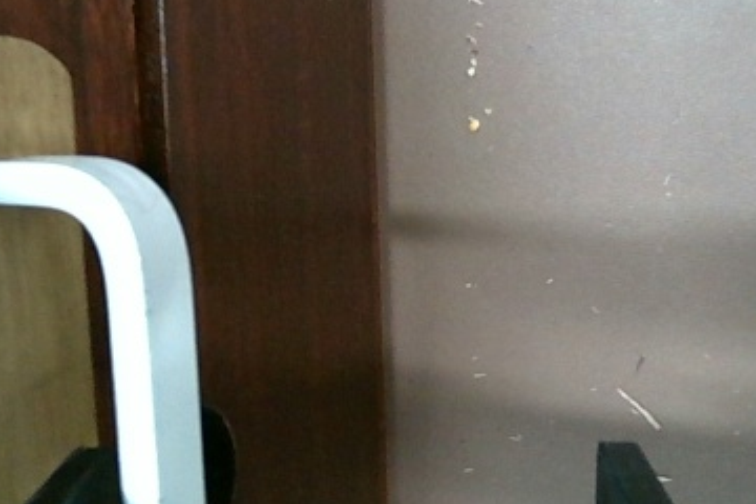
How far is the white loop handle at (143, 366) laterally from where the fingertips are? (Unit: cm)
3.2 cm to the left.
